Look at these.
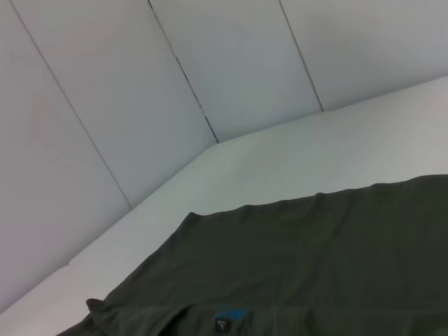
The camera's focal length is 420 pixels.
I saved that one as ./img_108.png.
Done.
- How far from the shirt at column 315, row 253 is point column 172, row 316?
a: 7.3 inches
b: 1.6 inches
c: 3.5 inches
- a
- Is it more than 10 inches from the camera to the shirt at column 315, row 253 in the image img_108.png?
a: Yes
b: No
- a
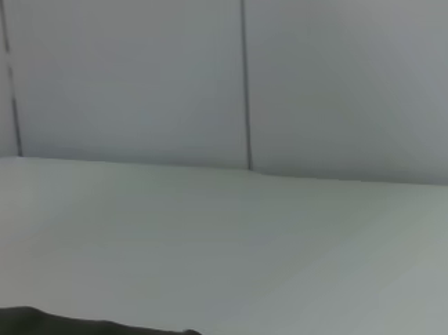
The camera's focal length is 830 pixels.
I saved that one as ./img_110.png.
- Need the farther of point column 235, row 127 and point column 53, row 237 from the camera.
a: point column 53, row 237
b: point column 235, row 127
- b
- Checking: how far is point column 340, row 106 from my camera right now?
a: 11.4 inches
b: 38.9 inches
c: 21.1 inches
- b
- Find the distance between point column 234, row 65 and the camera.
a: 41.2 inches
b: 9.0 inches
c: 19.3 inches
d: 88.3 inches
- a
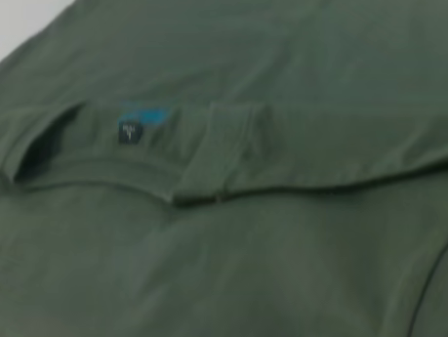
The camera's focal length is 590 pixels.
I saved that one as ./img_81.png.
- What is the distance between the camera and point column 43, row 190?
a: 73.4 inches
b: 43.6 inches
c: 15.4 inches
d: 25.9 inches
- c
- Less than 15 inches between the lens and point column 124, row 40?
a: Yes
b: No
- b
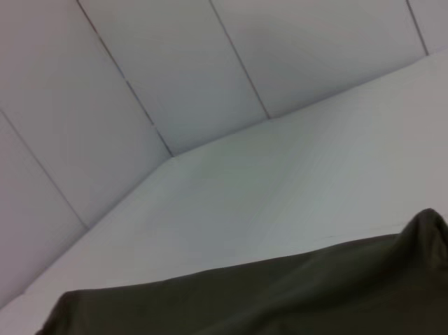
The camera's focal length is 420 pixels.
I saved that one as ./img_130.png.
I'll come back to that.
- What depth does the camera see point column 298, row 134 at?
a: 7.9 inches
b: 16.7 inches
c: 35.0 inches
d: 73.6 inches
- c
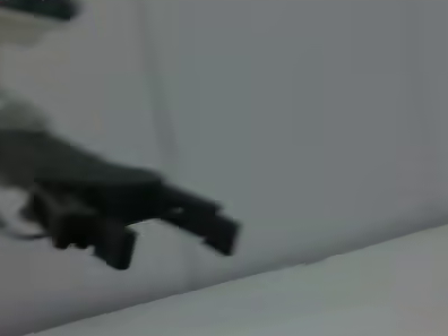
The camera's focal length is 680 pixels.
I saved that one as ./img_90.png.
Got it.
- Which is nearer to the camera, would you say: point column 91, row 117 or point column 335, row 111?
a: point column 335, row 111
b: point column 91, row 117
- b
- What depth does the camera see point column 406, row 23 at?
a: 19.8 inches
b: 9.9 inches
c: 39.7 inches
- c
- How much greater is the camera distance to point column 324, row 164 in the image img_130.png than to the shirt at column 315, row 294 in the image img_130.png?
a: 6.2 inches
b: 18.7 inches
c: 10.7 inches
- c
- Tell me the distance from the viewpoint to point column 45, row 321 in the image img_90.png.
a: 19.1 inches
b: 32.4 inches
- b
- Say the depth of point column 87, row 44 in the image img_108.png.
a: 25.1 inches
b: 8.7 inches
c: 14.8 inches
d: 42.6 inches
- d
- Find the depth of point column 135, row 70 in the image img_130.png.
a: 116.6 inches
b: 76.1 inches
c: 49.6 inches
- c
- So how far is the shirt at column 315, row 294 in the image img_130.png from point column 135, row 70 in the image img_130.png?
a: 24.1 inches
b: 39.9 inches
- b
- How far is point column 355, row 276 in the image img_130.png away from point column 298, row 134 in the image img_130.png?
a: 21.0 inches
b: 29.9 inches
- a
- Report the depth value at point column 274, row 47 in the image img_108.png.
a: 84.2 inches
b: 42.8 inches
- b
